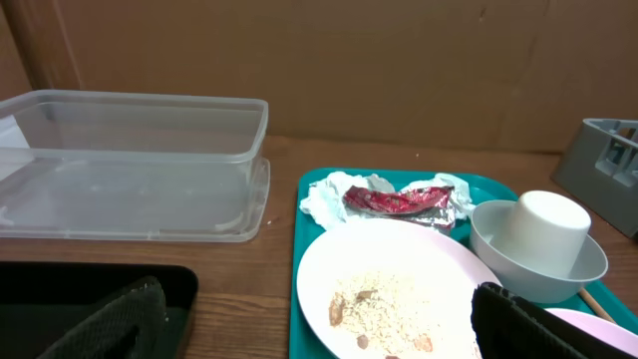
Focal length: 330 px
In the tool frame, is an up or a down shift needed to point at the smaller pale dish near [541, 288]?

down

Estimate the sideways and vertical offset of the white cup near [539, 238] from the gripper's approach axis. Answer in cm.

19.4 cm to the right and 9.8 cm down

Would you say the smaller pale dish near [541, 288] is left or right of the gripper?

right

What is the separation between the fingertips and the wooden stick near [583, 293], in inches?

approx. 13.1 in

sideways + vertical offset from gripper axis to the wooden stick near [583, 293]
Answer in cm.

24.9 cm to the right and 15.6 cm down

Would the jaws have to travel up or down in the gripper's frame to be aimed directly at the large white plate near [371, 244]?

down

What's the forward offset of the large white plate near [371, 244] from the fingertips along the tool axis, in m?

approx. 0.199 m

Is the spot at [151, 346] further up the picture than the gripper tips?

no

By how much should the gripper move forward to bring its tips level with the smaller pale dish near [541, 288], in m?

approx. 0.140 m

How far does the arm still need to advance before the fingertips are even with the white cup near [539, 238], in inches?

approx. 6.3 in

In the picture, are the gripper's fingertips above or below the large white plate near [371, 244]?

below

